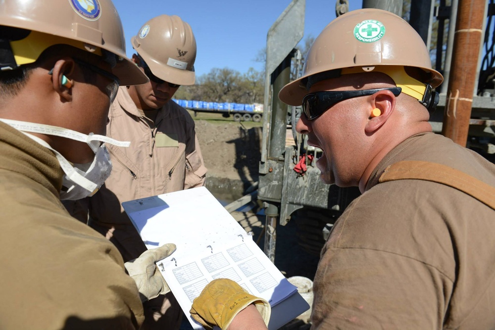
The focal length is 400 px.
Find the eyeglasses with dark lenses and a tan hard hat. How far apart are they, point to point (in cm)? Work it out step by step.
Eyeglasses with dark lenses: at (334, 98), depth: about 72.7 cm
Tan hard hat: at (363, 50), depth: about 70.8 cm
Difference in the image plane: about 9.4 cm
Depth difference = 72.7 - 70.8 = 1.9 cm
Distance = sqrt(difference in the image plane^2 + depth difference^2) = sqrt(9.4^2 + 1.9^2) = 9.6 cm
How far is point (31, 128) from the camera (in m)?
0.59
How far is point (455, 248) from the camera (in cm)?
51.7
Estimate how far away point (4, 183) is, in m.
0.51
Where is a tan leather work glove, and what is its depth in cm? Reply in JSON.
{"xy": [150, 272], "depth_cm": 75.7}
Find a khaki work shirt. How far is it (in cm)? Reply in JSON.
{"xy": [141, 168], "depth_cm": 108.5}
